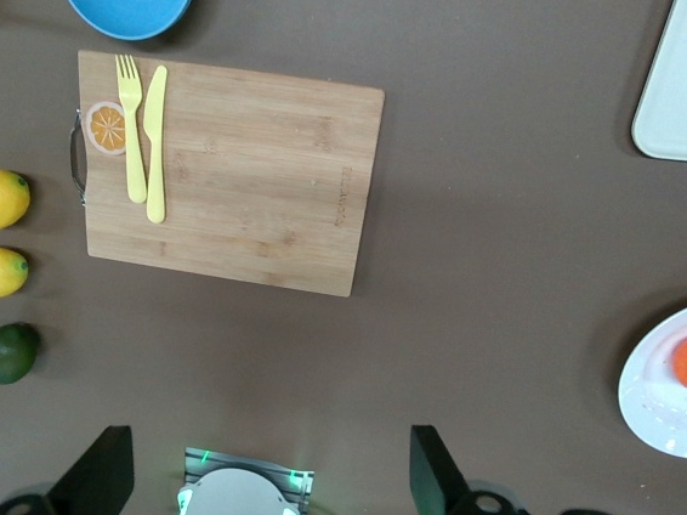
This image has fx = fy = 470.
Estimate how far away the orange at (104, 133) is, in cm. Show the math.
Actual span ~ 5.5 cm
Edges: (104, 101), (104, 152)
Span in pixels = 152 - 101 = 51 px
Distance = focal length * actual span / span in pixels = 470 * 5.5 / 51 = 50.7 cm
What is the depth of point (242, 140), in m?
0.51
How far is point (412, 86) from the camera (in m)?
0.49
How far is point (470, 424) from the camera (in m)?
0.62
